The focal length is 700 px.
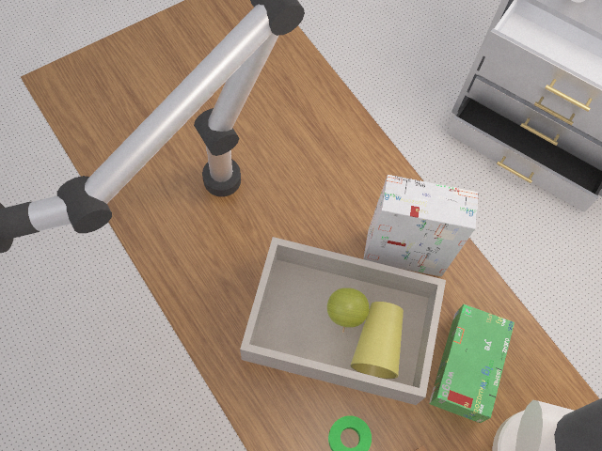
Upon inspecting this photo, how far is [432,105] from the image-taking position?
2.246 m

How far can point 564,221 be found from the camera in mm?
2103

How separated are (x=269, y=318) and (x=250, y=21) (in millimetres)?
510

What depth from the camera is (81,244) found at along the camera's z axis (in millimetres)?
1998

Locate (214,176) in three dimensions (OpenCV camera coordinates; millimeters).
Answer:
(-154, -88, 1247)

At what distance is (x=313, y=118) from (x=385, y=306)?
0.424 metres

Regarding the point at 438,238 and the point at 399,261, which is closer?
the point at 438,238

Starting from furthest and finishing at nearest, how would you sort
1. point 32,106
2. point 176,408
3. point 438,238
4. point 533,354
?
point 32,106
point 176,408
point 533,354
point 438,238

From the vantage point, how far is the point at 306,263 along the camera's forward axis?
122.4cm

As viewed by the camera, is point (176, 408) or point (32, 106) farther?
point (32, 106)

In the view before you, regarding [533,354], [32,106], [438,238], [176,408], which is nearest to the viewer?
[438,238]

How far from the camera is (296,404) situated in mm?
1146

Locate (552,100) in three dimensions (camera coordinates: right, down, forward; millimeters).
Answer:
(694, -346, 1921)

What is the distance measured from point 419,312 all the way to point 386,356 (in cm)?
14.3

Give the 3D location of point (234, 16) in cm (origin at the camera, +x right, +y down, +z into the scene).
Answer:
(-13.9, -43.9, 145.9)

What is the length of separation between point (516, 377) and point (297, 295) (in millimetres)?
398

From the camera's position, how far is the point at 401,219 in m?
1.067

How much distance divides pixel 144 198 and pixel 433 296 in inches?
21.61

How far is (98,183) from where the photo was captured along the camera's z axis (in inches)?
36.22

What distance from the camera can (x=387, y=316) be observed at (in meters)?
1.139

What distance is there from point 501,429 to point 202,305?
534mm

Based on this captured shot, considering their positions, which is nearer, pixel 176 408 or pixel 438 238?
pixel 438 238

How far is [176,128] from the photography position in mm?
937
